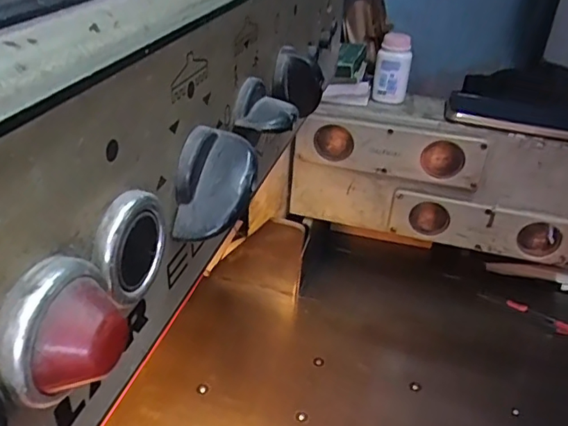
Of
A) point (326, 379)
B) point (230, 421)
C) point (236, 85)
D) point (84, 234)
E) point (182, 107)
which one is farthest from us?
point (326, 379)

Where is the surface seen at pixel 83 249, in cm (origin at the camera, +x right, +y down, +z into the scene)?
(-5.3, 1.0, 14.5)

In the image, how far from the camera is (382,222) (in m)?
0.760

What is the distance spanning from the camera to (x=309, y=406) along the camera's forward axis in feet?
2.086

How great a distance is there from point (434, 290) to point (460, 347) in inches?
4.82

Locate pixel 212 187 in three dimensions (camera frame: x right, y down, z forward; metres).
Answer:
(-0.026, -0.009, 0.199)

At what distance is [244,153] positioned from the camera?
20.6 centimetres

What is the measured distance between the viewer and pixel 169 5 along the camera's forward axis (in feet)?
0.574

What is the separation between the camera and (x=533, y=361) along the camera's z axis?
715 mm

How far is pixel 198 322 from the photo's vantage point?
73.8 centimetres

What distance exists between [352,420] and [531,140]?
0.386m

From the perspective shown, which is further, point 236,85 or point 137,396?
point 137,396

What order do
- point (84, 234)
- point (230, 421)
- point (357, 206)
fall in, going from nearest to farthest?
point (84, 234)
point (230, 421)
point (357, 206)

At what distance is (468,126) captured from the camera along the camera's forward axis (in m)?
0.651

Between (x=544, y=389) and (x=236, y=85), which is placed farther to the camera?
(x=544, y=389)

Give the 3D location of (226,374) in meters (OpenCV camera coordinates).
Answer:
(-0.071, 0.196, 0.665)

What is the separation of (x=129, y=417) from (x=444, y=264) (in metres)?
0.513

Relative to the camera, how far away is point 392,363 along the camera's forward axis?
2.303 feet

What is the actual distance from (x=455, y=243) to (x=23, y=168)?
0.685 meters

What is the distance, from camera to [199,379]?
65.3 centimetres

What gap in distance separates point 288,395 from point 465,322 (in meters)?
0.271

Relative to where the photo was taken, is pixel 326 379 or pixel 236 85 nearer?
pixel 236 85

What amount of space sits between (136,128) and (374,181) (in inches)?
23.02
